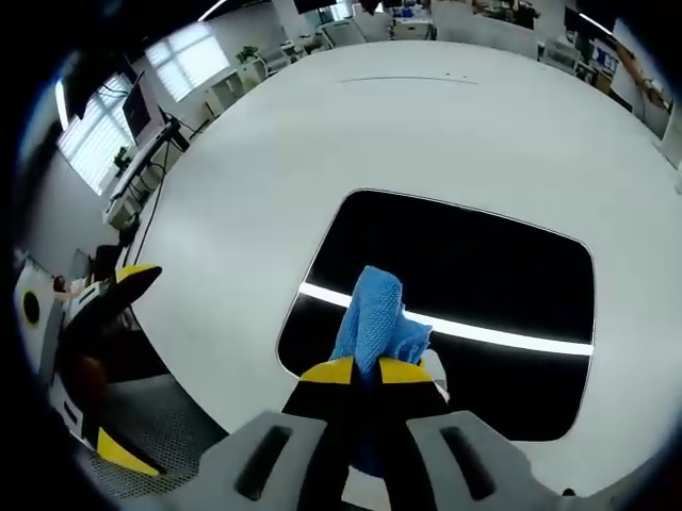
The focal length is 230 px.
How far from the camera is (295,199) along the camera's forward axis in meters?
0.221

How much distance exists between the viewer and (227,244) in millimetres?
220

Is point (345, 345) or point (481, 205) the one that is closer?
point (345, 345)

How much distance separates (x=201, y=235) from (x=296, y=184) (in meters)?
0.144

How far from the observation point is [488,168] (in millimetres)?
183

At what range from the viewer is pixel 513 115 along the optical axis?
220mm

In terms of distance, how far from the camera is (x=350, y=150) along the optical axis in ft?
0.789

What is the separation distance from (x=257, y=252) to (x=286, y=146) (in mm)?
178

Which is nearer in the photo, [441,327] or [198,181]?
[441,327]

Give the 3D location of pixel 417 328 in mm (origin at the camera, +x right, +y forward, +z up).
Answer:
(35, 114, -37)

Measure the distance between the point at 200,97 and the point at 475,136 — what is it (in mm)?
4736

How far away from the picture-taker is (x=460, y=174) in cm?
18.7

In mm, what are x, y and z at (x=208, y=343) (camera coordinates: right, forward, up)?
(-137, 170, -80)

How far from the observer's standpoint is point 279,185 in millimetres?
241

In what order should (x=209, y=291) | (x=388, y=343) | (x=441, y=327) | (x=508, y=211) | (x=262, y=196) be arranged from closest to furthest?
(x=388, y=343)
(x=441, y=327)
(x=508, y=211)
(x=209, y=291)
(x=262, y=196)

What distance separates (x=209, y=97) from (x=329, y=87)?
14.296 ft

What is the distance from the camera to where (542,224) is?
0.465 ft

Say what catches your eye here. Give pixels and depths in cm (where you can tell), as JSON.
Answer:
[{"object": "mirror", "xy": [481, 266]}, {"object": "cloth", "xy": [373, 319], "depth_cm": 10.9}]
